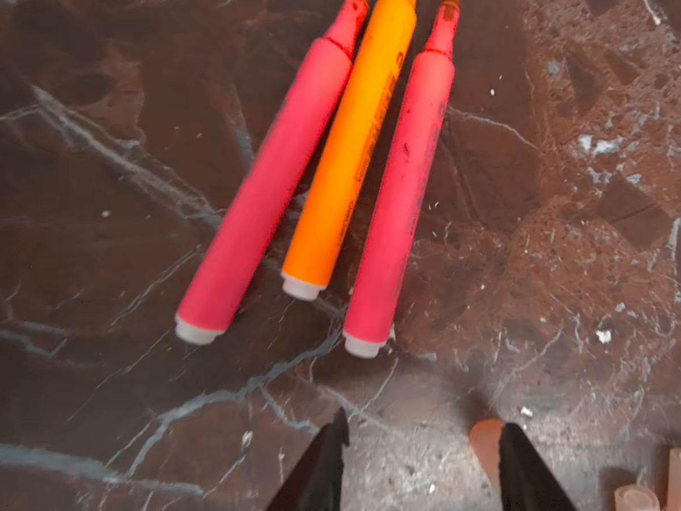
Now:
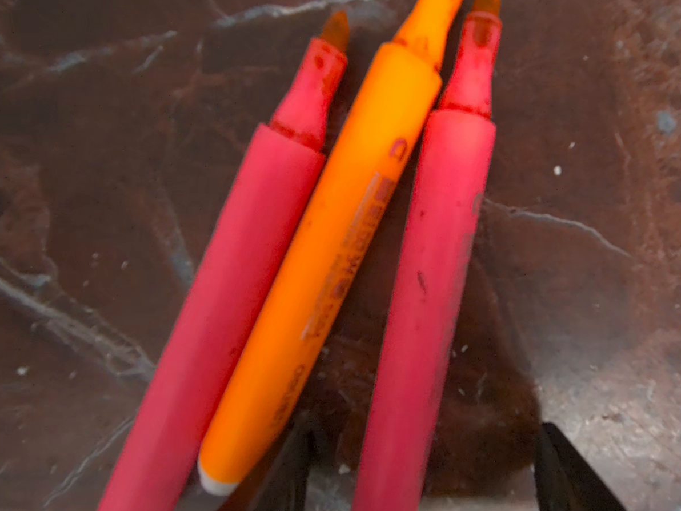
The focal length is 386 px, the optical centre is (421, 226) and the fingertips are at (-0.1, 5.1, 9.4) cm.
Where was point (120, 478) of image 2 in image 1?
[198, 275]
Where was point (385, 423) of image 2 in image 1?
[377, 245]
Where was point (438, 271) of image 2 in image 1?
[417, 145]
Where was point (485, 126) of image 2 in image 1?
[450, 62]
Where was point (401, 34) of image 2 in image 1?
out of view
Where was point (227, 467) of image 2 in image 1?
[302, 269]
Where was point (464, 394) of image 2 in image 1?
[436, 236]
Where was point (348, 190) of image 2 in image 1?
[372, 81]
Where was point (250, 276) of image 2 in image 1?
[304, 134]
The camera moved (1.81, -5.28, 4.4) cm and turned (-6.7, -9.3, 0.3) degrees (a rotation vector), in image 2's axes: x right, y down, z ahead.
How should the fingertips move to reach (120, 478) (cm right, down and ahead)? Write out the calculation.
In image 1: (198, 275)
Lens distortion: small
Without the rotation = (198, 275) rotated by (6.7, 9.3, -0.3) degrees = (276, 228)
Disparity in y = 228 - 478 = -250 px
Pixels from centre = 228 - 226 = 2 px
Depth = (focal length * move down - pixels from centre * move ahead) / disparity = (386 * (-5.28) - 2 * 4.4) / (-250) = (-2038.08 - 8.8) / (-250) = -2046.88 / (-250) = 8.2 cm
Right of the camera: about -6.4 cm
Down from the camera: about 5.0 cm
From the fingertips = (right, down, depth) - fingertips = (-6.4, 5.0, 8.2) - (-0.1, 5.1, 9.4) = (-6.3, -0.1, -1.2) cm
Would closing now pinch that exact spot? no
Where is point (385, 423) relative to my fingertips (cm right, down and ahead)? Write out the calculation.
In image 1: (377, 245)
Lens distortion: small
Without the rotation = (377, 245) rotated by (6.7, 9.3, -0.3) degrees = (440, 200)
Disparity in y = 200 - 423 = -223 px
Pixels from centre = 200 - 226 = -26 px
Depth = (focal length * move down - pixels from centre * move ahead) / disparity = (386 * (-5.28) - (-26) * 4.4) / (-223) = (-2038.08 - (-114.4)) / (-223) = -1923.68 / (-223) = 8.6 cm
Right of the camera: about -0.8 cm
Down from the camera: about 4.1 cm
From the fingertips = (right, down, depth) - fingertips = (-0.8, 4.1, 8.6) - (-0.1, 5.1, 9.4) = (-0.7, -1.0, -0.8) cm
Would closing now pinch that exact spot? maybe
